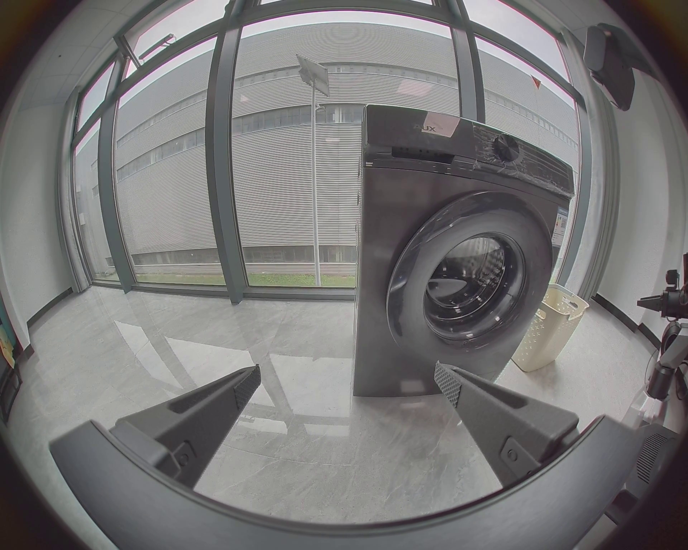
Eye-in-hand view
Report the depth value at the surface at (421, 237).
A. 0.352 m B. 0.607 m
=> A
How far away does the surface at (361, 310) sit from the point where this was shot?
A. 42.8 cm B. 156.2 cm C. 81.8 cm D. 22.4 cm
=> A
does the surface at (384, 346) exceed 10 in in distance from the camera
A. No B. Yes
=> B
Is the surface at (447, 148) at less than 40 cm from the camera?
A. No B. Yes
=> B
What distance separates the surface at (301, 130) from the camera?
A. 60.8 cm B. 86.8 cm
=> B
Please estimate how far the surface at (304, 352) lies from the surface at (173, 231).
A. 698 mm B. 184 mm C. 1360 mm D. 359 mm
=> C
